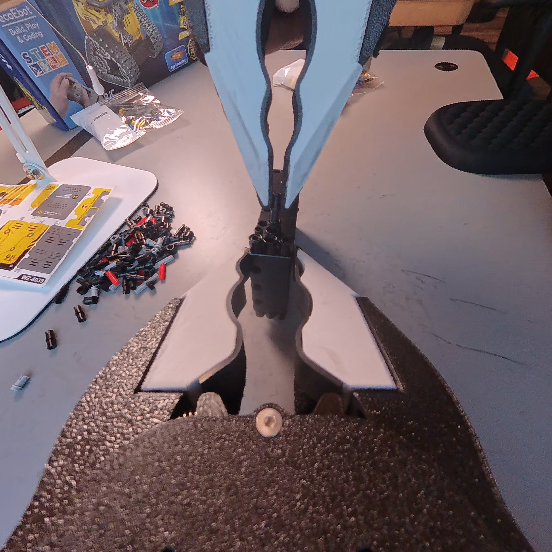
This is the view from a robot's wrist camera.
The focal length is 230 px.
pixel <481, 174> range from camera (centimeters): 25.3
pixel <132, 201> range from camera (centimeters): 26.4
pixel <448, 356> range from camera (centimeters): 16.2
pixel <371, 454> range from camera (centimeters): 4.7
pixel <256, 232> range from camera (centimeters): 12.7
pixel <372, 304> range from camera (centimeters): 9.2
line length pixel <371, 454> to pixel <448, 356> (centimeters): 15.4
